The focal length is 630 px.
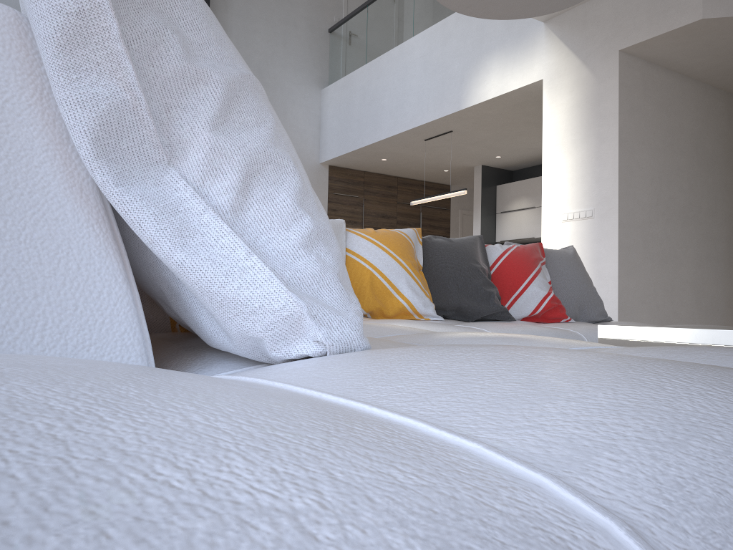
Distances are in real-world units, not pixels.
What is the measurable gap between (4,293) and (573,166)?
5.14 meters

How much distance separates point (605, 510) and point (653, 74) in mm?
5645

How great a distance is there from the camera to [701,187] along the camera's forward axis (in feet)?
17.8

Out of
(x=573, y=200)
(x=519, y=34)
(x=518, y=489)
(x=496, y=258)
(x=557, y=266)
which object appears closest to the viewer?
(x=518, y=489)

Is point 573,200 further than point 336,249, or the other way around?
point 573,200

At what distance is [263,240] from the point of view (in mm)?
582

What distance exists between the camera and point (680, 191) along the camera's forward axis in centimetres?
524

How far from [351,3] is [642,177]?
19.2 feet

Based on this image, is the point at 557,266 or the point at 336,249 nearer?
the point at 336,249

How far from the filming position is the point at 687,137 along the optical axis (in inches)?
210

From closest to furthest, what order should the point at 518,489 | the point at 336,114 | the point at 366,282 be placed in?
the point at 518,489 < the point at 366,282 < the point at 336,114

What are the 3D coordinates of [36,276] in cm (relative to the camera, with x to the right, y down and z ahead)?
(-27, 0, 52)

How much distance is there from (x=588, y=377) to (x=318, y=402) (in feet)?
0.50

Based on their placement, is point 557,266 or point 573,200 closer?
point 557,266

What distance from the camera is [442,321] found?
245 cm

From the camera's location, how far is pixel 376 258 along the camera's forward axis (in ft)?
8.16

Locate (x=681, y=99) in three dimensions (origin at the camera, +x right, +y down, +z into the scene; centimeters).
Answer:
(263, -147, 530)

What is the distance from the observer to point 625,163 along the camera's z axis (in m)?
4.86

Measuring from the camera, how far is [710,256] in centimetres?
545

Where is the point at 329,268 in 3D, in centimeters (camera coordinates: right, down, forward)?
(-4, -1, 61)

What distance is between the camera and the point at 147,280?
66cm

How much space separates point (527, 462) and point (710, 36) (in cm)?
530

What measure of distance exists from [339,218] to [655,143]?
480cm
